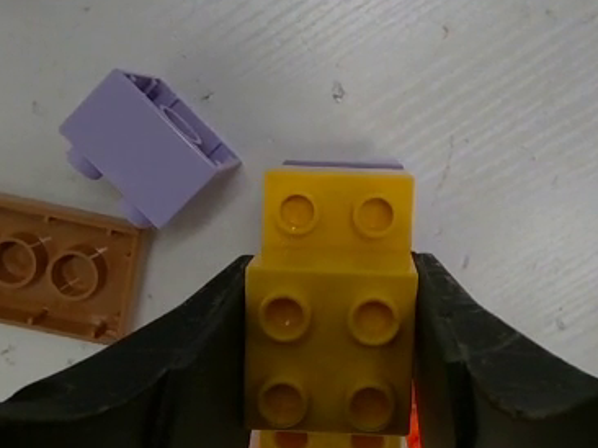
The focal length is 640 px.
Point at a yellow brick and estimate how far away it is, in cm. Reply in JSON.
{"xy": [329, 355], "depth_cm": 12.0}
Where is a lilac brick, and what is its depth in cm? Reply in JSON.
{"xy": [136, 138], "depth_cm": 13.9}
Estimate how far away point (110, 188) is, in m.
0.171
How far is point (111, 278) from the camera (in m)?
0.166
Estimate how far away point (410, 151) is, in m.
0.171
